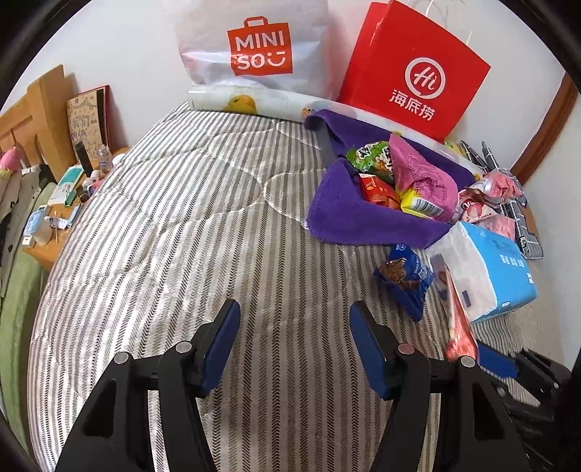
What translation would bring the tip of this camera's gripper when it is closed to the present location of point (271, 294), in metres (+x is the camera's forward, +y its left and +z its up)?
(0.012, 0.015, 0.004)

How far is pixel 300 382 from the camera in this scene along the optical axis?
11.2 centimetres

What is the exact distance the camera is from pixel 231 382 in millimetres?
103

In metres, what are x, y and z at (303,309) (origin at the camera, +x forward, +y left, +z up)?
(0.141, -0.005, -0.040)

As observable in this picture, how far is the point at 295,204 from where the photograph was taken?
198 millimetres

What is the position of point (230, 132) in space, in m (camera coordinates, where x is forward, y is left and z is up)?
(0.253, 0.084, 0.149)

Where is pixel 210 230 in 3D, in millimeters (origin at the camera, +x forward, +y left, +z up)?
(160, 64, 13)

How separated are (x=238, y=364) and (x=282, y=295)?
0.05 metres

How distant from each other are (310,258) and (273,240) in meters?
0.03

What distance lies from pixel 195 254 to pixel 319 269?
3.54 inches

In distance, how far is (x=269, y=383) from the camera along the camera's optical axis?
108 millimetres

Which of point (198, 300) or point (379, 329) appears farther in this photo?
point (198, 300)

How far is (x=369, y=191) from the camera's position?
19.1 cm

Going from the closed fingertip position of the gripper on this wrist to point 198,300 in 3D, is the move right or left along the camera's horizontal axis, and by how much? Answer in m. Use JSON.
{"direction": "left", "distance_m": 0.060}

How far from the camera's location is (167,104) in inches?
15.26

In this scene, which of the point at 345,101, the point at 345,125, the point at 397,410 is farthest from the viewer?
the point at 345,101

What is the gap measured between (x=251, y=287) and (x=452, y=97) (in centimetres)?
47.0

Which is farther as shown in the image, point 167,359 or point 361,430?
point 361,430

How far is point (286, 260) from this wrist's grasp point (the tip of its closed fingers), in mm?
40

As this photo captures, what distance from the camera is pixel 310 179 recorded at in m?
0.23

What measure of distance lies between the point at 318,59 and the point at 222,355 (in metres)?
0.37

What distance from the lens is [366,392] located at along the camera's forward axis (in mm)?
113

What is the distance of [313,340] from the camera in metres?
0.13

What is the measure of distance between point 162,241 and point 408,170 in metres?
0.23

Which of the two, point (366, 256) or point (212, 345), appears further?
point (366, 256)

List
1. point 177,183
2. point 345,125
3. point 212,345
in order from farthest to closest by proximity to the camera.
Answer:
1. point 345,125
2. point 177,183
3. point 212,345

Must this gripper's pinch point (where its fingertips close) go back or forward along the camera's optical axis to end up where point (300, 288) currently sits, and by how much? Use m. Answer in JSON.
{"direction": "forward", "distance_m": 0.020}
